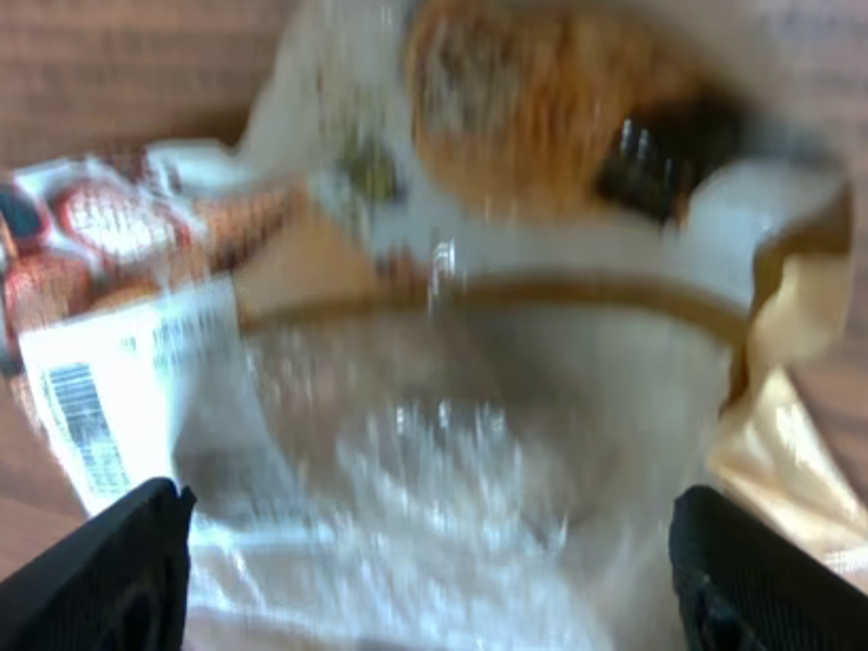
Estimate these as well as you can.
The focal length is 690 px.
Q1. How much further along its pointing direction must the tool tip go to reach the level of the barcode at pixel (68, 384)?
A1. roughly 2.5 centimetres

Q2. Tell me whether the barcode at pixel (68, 384) is left or right of the end effector.
A2. left

Q3. TCP to the packet, side/vertical/depth components?
A3. 0.2 centimetres left; 1.8 centimetres up; 2.4 centimetres forward

Q4. In the picture from the camera on the wrist, what's the up/down difference between the barcode at pixel (68, 384) and the gripper's direction line?
A4. 0.5 centimetres up

